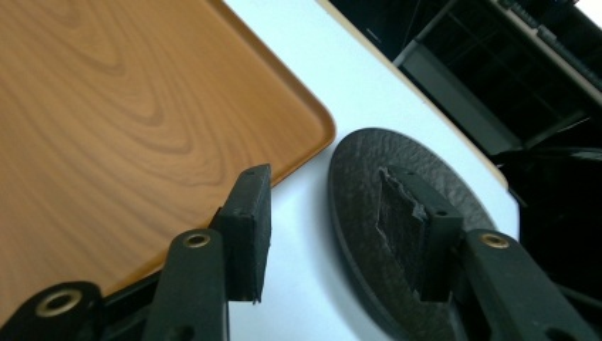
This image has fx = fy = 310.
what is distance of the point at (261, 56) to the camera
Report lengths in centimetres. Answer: 30.4 centimetres
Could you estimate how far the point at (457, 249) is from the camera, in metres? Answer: 0.072 metres
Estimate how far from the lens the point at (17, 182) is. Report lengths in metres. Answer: 0.145 metres
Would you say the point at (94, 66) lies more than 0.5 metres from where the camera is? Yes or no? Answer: No
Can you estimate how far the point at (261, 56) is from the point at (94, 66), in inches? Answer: 5.8 inches
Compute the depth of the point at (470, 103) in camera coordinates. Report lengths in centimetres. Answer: 167.0 centimetres
